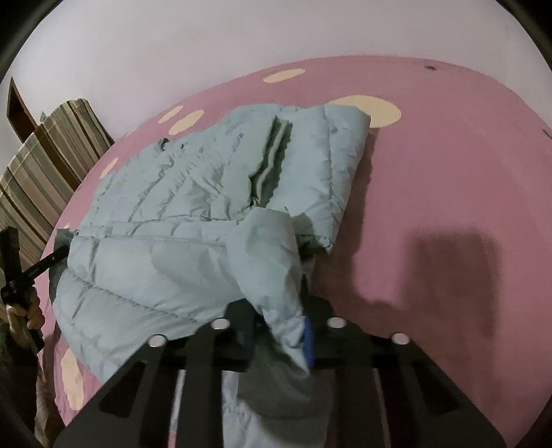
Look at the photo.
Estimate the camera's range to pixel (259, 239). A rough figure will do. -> Depth: 10 centimetres.
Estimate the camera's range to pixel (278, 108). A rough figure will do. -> Depth: 24 centimetres.
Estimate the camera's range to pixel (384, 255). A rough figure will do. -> Depth: 13 centimetres.
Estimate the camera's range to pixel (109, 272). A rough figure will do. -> Depth: 15 centimetres.
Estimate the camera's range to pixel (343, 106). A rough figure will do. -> Depth: 19 centimetres.
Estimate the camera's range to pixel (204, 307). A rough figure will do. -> Depth: 12 centimetres.
